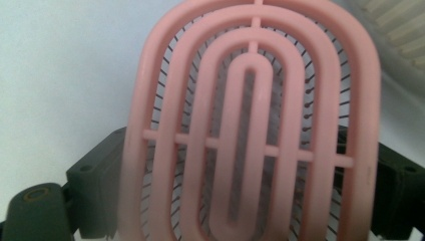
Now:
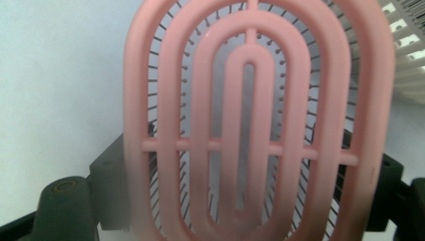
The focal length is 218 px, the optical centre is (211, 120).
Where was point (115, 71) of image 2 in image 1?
[92, 89]
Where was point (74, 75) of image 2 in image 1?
[43, 95]
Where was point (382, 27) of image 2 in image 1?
moved
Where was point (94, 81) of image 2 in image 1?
[67, 102]
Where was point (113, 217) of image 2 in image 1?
moved
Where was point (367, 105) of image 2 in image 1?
moved
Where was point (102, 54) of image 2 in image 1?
[76, 69]
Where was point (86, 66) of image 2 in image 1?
[57, 84]
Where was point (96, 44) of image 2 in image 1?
[69, 57]
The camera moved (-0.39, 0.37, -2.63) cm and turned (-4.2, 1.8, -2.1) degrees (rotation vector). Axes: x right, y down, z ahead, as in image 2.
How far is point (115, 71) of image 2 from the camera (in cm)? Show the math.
Same point in image 1: (92, 89)
Lens distortion: small
Without the rotation = (92, 89) rotated by (4.2, -1.8, 2.1) degrees = (83, 67)
Disparity in x = 83 - 115 = -32 px
Pixels from centre = 83 - 211 = -128 px
Depth = (focal length * move right - pixels from centre * move ahead) / disparity = (218 * (-0.39) - (-128) * (-2.63)) / (-32) = (-85.02 - 336.64) / (-32) = -421.66 / (-32) = 13.2 cm
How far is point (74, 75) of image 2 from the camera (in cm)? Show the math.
Same point in image 1: (43, 95)
Lens distortion: small
Without the rotation = (43, 95) rotated by (4.2, -1.8, 2.1) degrees = (31, 71)
Disparity in x = 31 - 74 = -43 px
Pixels from centre = 31 - 211 = -180 px
Depth = (focal length * move right - pixels from centre * move ahead) / disparity = (218 * (-0.39) - (-180) * (-2.63)) / (-43) = (-85.02 - 473.4) / (-43) = -558.42 / (-43) = 13.0 cm
